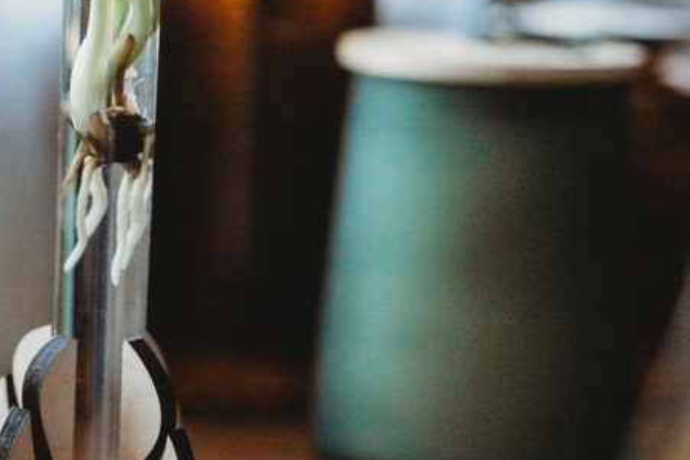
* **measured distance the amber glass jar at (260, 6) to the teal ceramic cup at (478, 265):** 11.0 centimetres
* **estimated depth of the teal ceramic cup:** 62.4 centimetres
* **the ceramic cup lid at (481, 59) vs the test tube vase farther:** the ceramic cup lid
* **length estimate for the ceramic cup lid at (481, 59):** 7.8 centimetres
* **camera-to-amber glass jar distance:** 69.2 centimetres
